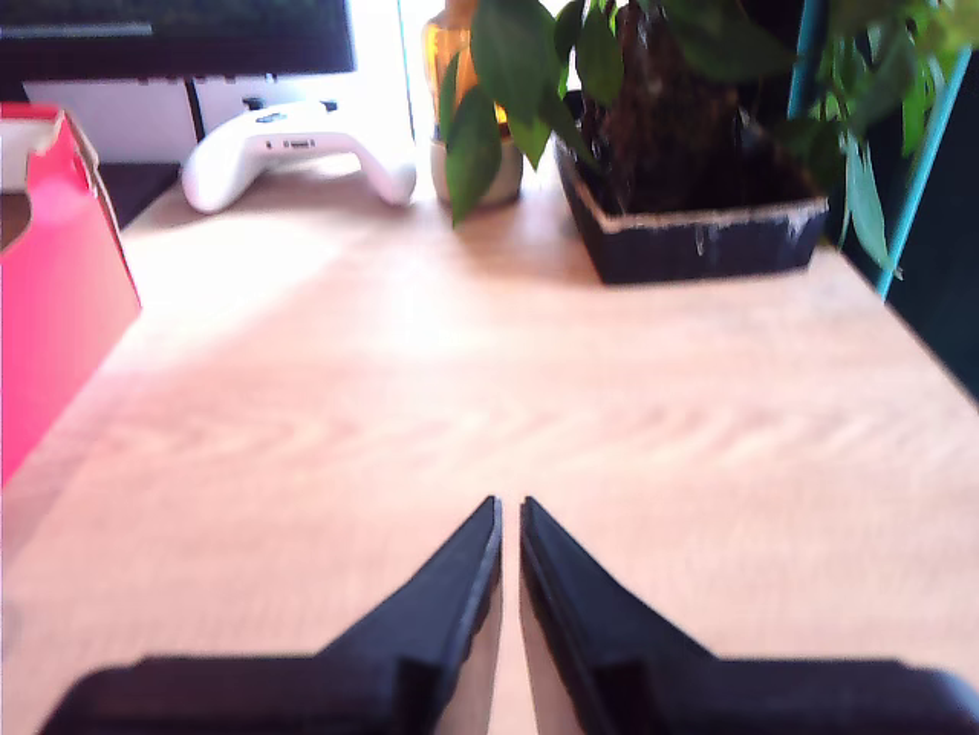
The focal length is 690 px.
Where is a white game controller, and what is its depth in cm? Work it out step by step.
Location: (292, 153)
Endpoints: (186, 161), (391, 151)
Apparent size = √((391 - 186)² + (161 - 151)²) = 205 px
Real size ≈ 13.6 cm
Depth = focal length × real size / apparent size = 690 × 13.6 / 205 = 45.8 cm
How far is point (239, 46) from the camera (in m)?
0.341
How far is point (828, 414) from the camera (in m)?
0.295
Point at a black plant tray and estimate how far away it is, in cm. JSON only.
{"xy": [704, 230], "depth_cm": 35.5}
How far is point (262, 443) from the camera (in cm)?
29.4
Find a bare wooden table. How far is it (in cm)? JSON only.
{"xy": [461, 398], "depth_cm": 31.2}
